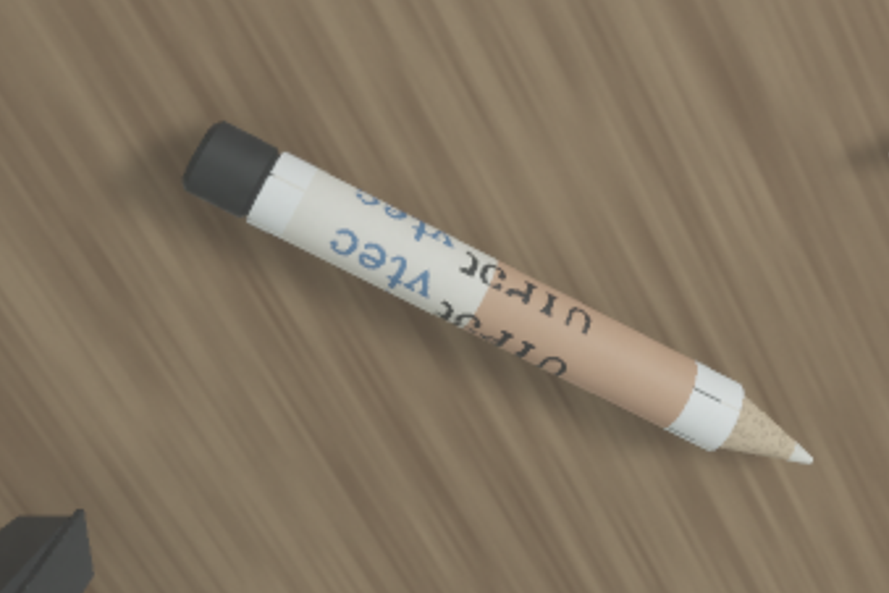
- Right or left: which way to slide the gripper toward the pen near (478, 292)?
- The side of the gripper that the pen near (478, 292) is on is the left.
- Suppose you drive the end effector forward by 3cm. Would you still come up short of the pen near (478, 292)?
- yes
